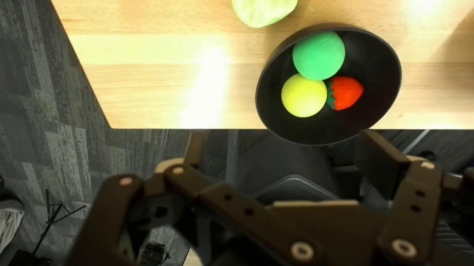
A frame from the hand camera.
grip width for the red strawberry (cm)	4.1
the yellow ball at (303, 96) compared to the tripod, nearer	yellow ball
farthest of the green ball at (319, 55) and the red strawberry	red strawberry
